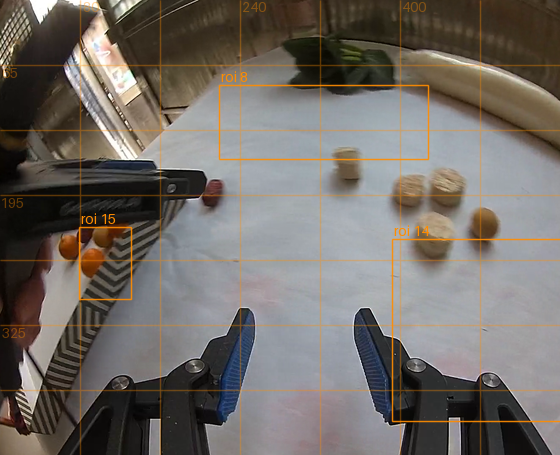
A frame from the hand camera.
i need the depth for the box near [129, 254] 8.4 inches
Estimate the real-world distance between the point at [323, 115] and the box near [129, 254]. 10.3 inches
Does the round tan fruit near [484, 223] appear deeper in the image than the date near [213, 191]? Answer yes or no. no
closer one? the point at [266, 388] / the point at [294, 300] the point at [266, 388]
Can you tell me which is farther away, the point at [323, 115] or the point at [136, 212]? the point at [323, 115]
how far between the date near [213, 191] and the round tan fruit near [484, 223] 9.1 inches
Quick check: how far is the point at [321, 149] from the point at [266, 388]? 8.7 inches
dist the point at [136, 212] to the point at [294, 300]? 4.6 inches
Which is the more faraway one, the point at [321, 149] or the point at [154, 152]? the point at [154, 152]
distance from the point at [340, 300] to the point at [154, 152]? 13.4 inches
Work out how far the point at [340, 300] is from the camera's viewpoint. 6.5 inches
